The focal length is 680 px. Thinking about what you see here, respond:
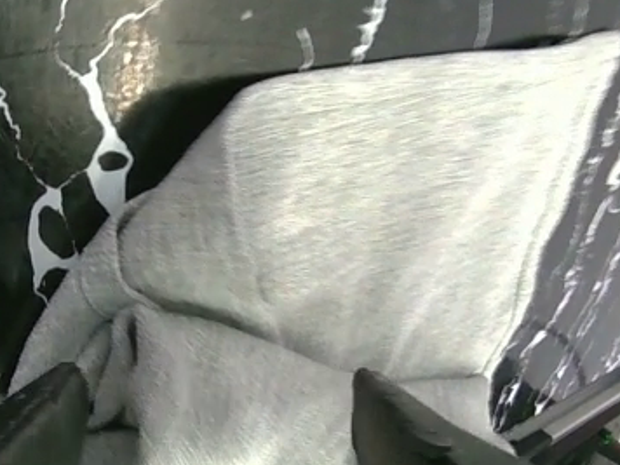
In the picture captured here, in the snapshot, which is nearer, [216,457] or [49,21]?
[49,21]

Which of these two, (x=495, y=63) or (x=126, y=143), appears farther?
(x=495, y=63)

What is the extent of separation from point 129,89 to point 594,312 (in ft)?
1.245

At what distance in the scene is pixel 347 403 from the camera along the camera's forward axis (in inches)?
8.33

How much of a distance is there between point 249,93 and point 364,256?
81mm

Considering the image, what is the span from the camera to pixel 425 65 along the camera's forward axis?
0.663ft

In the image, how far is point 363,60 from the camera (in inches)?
7.35

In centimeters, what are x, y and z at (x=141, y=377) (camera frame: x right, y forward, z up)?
(-3.9, 15.2, -3.4)

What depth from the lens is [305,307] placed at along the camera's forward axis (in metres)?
0.212

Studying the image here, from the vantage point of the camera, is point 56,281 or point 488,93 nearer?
point 56,281

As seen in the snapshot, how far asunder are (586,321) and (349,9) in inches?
12.96

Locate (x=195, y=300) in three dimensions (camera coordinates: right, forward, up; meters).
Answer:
(-0.030, 0.175, -0.018)

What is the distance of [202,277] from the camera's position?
0.568 feet

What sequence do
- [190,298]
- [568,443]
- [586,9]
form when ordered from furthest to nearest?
[568,443] > [586,9] > [190,298]

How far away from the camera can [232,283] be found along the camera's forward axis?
18.2cm

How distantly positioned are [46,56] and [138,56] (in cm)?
2.0

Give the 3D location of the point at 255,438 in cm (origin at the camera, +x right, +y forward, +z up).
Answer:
(-1.4, 17.2, -5.3)

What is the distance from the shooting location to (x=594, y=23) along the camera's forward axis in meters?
0.267

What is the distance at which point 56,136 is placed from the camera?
0.132 meters

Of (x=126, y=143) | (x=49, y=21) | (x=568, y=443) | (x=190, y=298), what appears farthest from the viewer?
(x=568, y=443)

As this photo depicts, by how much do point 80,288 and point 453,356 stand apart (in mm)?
199

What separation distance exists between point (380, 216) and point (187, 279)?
2.93 inches

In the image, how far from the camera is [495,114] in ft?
0.776
